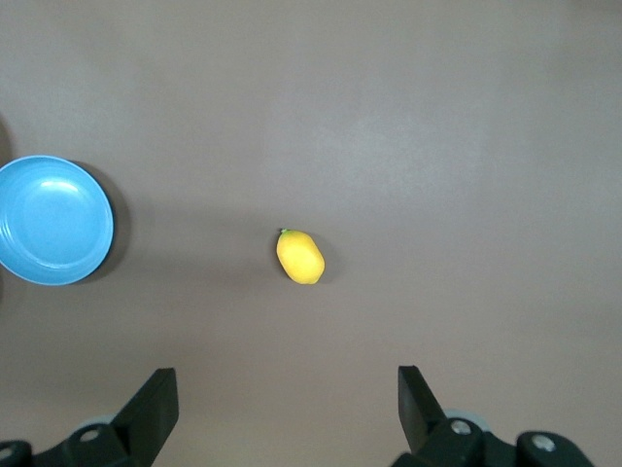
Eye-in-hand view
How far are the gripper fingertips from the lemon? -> 375 mm
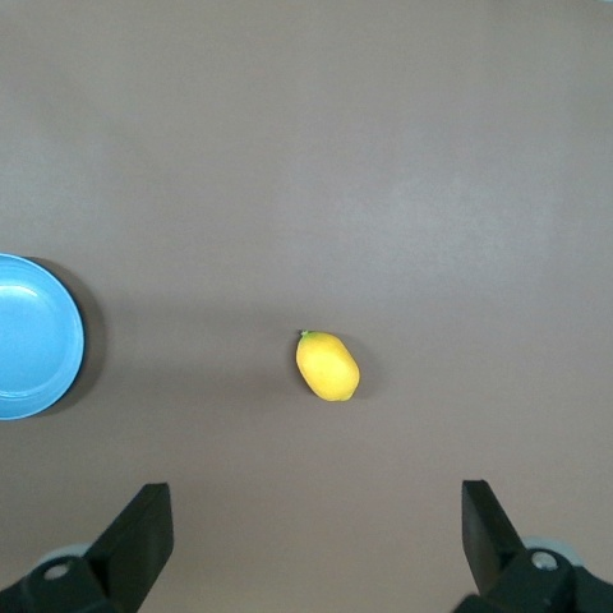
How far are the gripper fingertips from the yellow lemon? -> 380 mm
